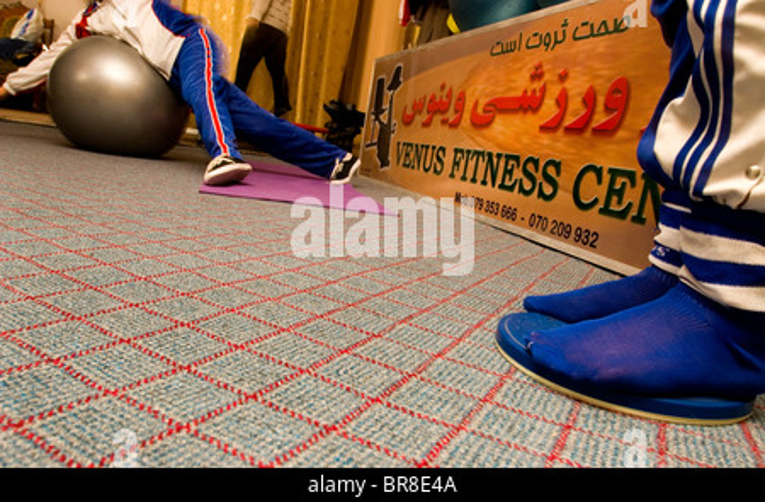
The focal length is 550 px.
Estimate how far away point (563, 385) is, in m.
1.011
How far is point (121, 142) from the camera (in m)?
2.799
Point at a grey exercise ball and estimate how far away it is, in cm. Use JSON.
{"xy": [114, 99], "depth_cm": 261.6}
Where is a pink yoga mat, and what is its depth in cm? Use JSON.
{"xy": [296, 189], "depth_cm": 266.6}
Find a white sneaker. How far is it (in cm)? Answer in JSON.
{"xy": [226, 171], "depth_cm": 233.0}
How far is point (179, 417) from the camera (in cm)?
84.9
